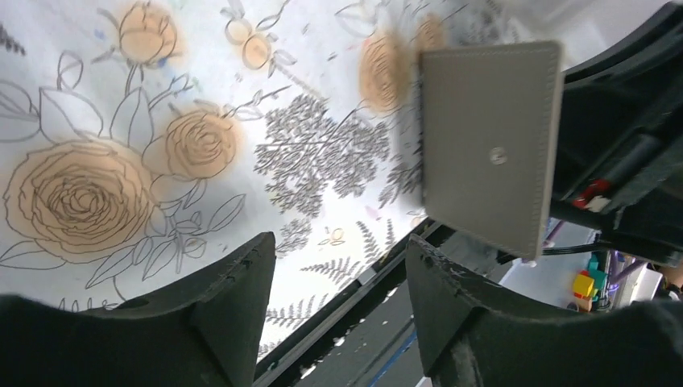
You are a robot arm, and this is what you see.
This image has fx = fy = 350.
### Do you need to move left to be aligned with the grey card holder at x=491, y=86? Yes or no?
no

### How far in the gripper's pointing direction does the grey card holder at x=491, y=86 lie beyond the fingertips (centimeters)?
6.6 centimeters

